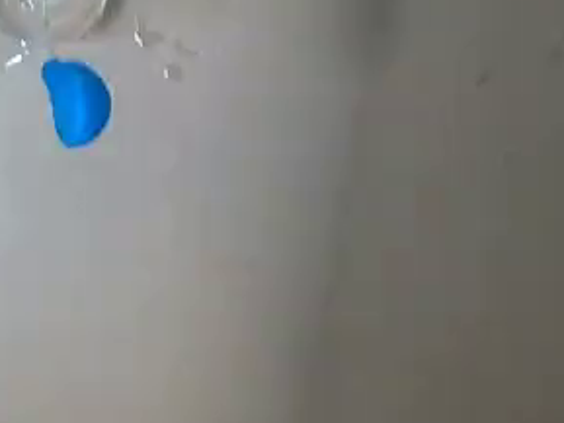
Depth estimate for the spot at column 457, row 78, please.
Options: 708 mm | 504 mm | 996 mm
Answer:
504 mm
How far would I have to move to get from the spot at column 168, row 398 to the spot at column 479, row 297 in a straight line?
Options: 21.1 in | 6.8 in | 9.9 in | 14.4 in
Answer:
9.9 in
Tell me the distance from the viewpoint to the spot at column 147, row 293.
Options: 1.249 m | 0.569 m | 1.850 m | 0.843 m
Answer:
0.569 m
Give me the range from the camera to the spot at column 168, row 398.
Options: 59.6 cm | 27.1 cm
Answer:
59.6 cm
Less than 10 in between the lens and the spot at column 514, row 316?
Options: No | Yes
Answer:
No
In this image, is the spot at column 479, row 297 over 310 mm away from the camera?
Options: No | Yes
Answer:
Yes
